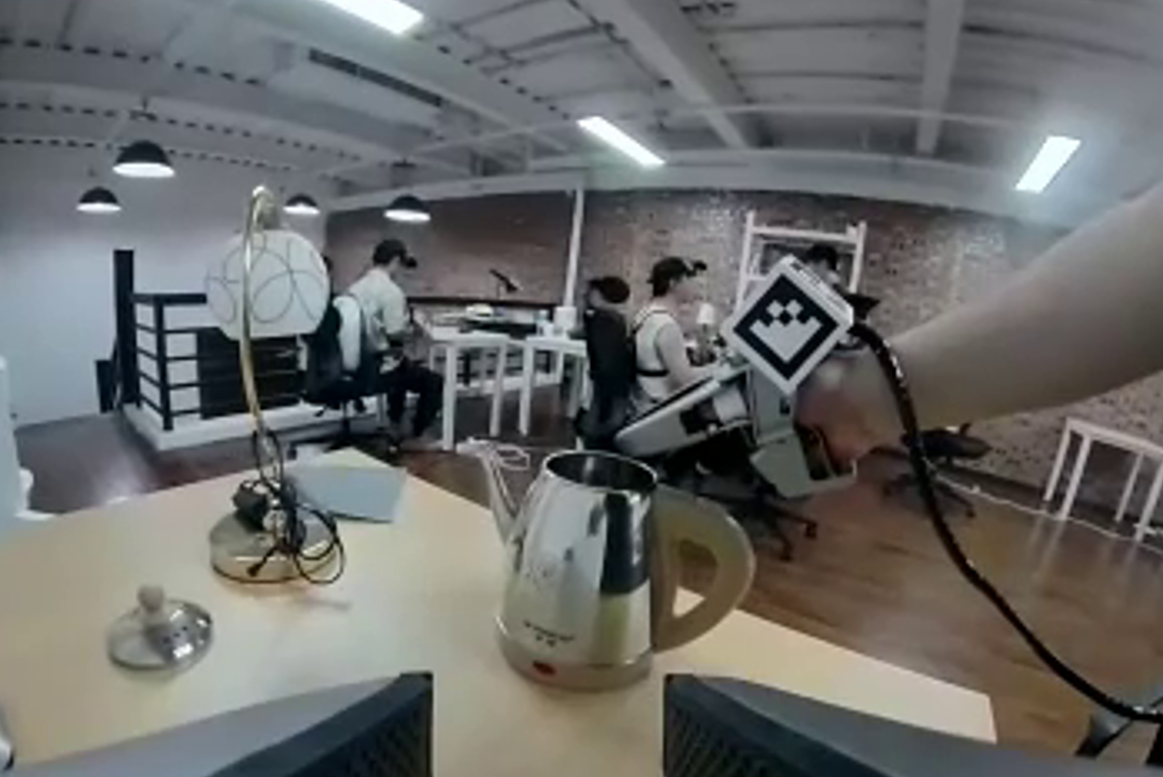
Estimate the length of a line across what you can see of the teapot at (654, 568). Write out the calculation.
Real size ≈ 19.4 cm
Edges: (511, 568), (751, 568)
Apparent size = 751 − 511 = 240 px
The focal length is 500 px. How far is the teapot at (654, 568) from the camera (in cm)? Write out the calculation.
Depth = focal length × real size ÷ apparent size = 500 × 19.4 ÷ 240 = 40.4 cm
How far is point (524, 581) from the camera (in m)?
0.400
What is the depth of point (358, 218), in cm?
549.8
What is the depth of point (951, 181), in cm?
340.4
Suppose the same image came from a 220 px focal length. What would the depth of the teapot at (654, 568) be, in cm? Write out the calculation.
Depth = focal length × real size ÷ apparent size = 220 × 19.4 ÷ 240 = 17.8 cm
